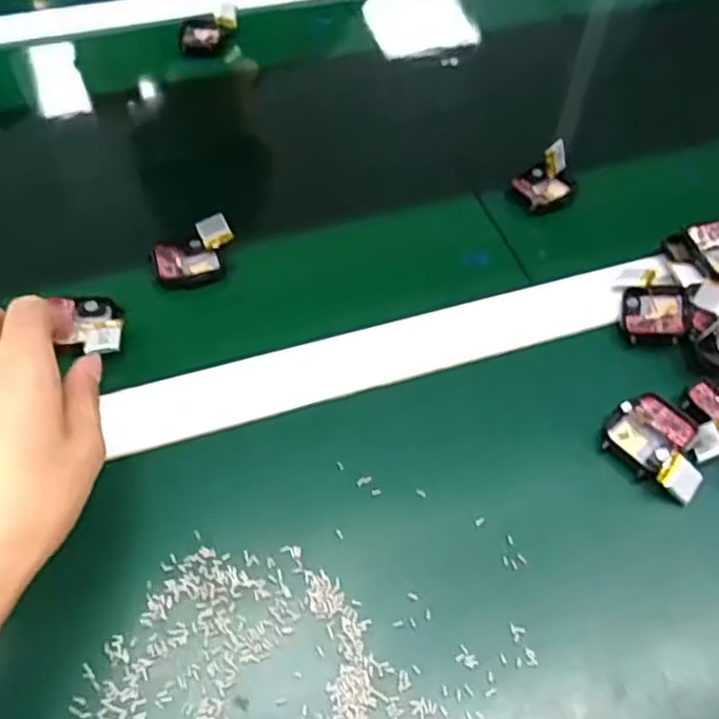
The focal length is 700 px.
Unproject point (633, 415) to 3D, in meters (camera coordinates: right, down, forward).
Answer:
(0.148, 0.031, 0.379)

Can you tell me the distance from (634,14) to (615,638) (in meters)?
0.725

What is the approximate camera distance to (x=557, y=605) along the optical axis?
1.053ft

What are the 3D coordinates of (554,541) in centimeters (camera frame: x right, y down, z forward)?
(9.4, 8.8, 34.0)

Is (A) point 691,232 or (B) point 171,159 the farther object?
(B) point 171,159

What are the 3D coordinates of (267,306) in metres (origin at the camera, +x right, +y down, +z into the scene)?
(-0.061, -0.035, 0.464)

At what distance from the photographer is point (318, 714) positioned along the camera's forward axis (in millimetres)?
291

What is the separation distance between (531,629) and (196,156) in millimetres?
861

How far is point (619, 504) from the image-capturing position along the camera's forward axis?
1.149ft

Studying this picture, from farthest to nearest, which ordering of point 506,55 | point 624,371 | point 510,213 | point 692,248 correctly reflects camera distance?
point 506,55, point 510,213, point 692,248, point 624,371

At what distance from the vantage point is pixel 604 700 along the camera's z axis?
0.299 meters

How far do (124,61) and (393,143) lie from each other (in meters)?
0.441

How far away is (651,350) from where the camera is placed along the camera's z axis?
40.2cm

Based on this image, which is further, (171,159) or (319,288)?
(171,159)

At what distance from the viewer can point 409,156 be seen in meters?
1.138

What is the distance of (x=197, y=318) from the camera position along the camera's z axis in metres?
0.455

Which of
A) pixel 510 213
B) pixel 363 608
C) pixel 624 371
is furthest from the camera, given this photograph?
pixel 510 213

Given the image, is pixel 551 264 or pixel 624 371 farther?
pixel 551 264

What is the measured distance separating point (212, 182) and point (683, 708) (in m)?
0.909

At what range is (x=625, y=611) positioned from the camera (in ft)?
1.058

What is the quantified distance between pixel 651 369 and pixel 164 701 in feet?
0.984

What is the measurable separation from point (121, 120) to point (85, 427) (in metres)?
0.732

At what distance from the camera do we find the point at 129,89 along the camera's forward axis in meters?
0.890
